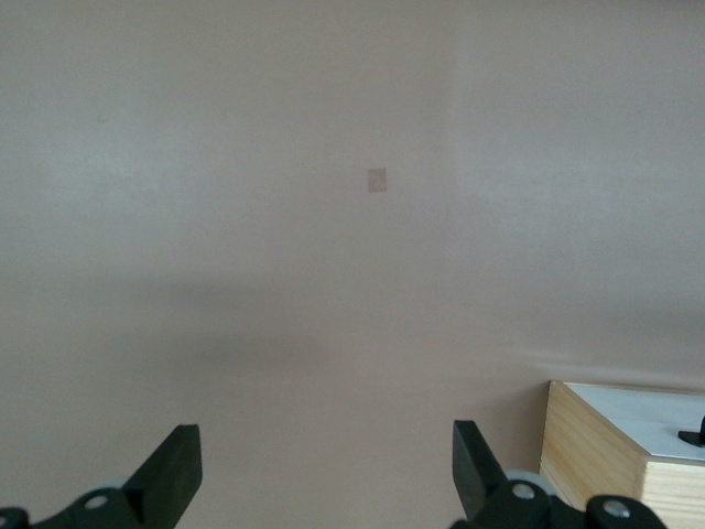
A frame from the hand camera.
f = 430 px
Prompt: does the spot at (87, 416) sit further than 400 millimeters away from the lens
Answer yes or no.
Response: Yes

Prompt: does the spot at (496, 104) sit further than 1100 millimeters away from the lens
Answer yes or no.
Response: No

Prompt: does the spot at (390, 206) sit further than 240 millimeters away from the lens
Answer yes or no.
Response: Yes

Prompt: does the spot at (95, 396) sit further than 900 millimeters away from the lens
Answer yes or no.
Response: No

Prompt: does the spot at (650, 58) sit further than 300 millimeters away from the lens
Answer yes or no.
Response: Yes

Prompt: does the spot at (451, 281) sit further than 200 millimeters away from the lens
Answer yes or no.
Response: Yes

